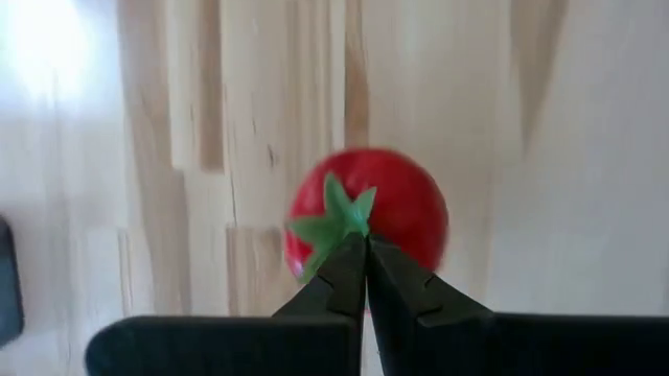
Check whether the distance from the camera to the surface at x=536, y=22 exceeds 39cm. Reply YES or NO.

NO.

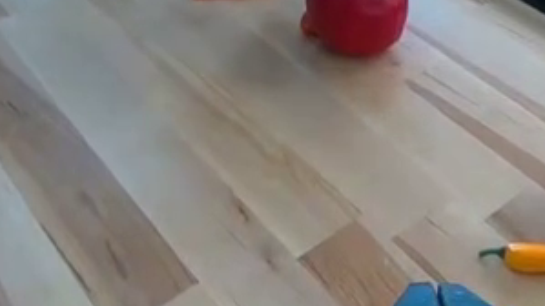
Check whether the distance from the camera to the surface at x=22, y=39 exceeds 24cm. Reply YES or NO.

YES.

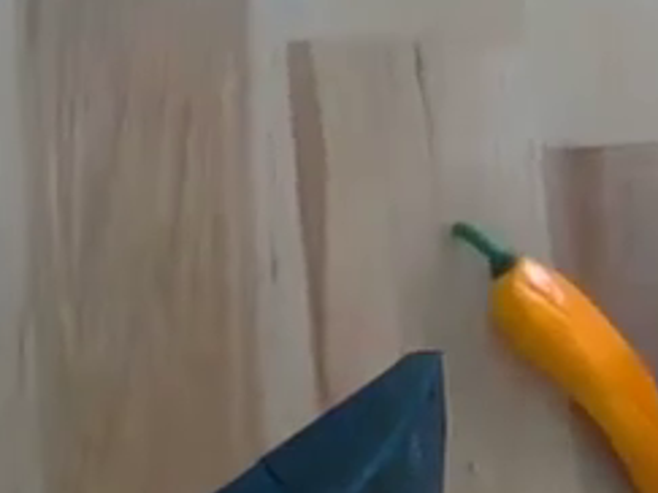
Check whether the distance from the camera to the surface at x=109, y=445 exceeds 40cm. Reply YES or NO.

NO.

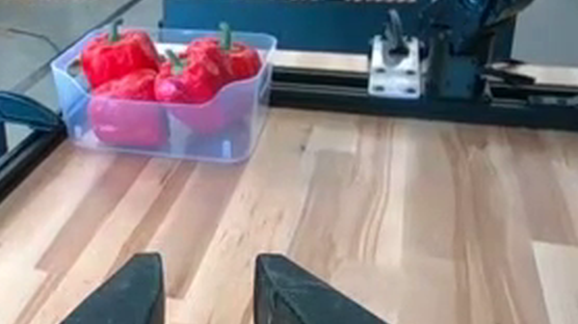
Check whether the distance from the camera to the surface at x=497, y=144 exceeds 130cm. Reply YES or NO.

NO.

